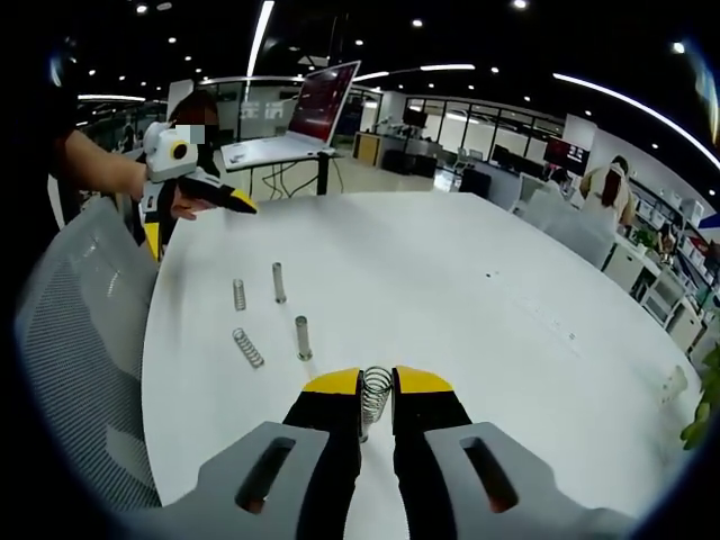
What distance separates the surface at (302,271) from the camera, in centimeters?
37.0
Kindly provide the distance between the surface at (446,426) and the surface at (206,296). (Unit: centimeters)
34.3
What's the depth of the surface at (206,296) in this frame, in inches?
11.2
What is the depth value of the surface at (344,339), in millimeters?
273
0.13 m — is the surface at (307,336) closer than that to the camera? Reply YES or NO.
NO
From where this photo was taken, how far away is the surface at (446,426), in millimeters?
61
